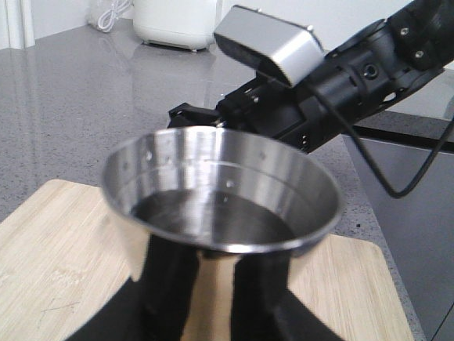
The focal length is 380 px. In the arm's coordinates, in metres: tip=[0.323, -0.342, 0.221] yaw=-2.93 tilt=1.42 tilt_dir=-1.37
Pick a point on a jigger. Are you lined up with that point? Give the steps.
Jigger: pixel (219, 197)
Spot straight below the gripper: (202, 282)
Error right in the image ≈ 0.002 m
Error up in the image ≈ 0.002 m
Image right, in the arm's axes = (cos(yaw), sin(yaw)) = (cos(-2.93), sin(-2.93)) = (-0.978, -0.210)
Image up, in the arm's axes = (-sin(yaw), cos(yaw)) = (0.210, -0.978)
Move = error right × image right + error up × image up = 0.002 × (-0.978, -0.210) + 0.002 × (0.210, -0.978) = (-0.002, -0.002) m
Target = tip + move = (0.323, -0.342) + (-0.002, -0.002) = (0.321, -0.344) m
Distance to move = √((-0.002)² + (-0.002)²) = 0.003 m
Lined up (within 0.02 m)? 0.003 < 0.02, so yes
